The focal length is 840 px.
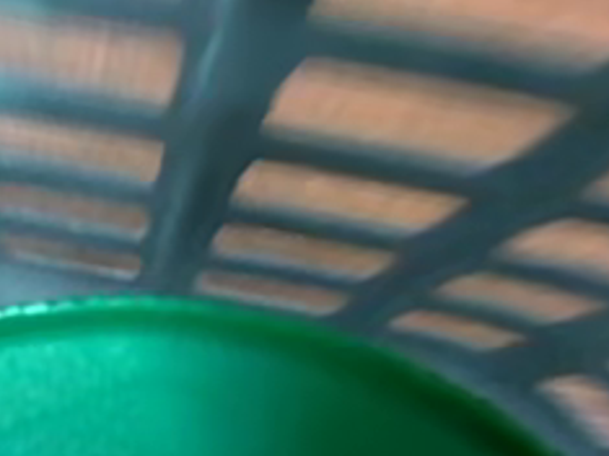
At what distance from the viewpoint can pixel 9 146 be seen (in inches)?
4.20

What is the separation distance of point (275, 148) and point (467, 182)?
0.074ft

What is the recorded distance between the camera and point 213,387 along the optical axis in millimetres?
63

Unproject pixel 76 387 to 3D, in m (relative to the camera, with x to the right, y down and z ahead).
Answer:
(-0.016, 0.012, 0.060)

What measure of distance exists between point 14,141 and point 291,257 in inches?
1.88

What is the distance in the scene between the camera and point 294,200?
4.47 inches

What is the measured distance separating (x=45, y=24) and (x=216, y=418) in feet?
0.142

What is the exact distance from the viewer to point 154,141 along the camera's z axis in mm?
102

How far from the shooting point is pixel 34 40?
83 millimetres

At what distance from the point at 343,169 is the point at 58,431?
54mm

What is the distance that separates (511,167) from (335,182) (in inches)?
0.81

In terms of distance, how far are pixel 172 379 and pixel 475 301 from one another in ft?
0.286

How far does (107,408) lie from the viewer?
0.197 feet

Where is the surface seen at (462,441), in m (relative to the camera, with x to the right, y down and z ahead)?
(0.012, 0.016, 0.069)

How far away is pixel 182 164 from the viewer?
0.107 m

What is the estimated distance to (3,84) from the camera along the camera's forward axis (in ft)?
0.302

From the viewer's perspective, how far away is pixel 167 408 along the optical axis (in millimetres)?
61

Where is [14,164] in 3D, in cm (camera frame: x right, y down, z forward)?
(-4.0, -0.9, 11.2)
